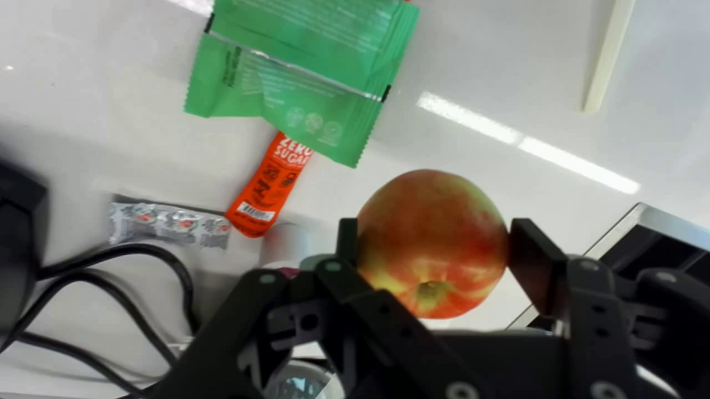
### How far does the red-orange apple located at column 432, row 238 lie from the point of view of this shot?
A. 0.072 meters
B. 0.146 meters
B

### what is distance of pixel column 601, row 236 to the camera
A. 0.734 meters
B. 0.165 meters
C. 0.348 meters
C

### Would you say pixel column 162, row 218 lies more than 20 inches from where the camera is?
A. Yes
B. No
B

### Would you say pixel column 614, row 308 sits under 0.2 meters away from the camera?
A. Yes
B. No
A

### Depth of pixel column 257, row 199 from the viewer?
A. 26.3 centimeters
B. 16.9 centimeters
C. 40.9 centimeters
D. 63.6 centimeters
A

